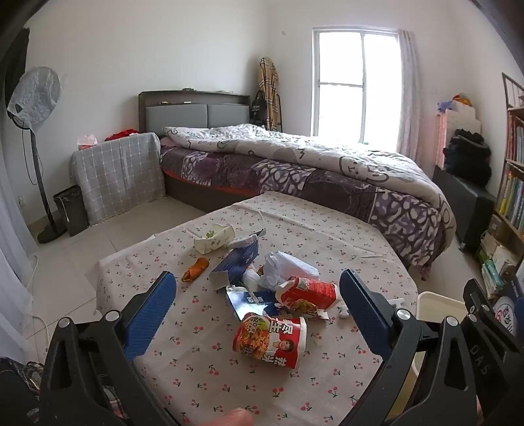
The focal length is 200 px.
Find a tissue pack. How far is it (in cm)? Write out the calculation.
Location: (215, 238)
Endpoints: (198, 251), (231, 225)
Apparent size = √((231 − 198)² + (251 − 225)²) = 42 px
True size ≈ 9.7 cm
Depth = focal length × true size / apparent size = 200 × 9.7 / 42 = 46.2 cm
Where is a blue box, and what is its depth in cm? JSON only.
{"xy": [237, 264], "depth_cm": 35.2}
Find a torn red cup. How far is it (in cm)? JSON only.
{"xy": [309, 293], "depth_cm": 27.4}
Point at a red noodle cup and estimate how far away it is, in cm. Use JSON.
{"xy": [270, 341], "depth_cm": 21.1}
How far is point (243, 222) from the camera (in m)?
0.582
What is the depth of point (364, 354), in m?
0.221
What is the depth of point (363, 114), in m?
2.134
